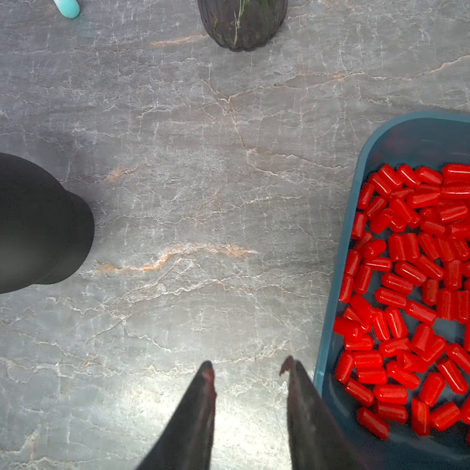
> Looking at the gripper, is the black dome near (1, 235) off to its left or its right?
left
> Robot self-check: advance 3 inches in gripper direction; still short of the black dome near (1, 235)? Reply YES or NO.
YES
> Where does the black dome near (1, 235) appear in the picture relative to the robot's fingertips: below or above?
above
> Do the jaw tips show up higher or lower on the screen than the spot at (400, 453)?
higher
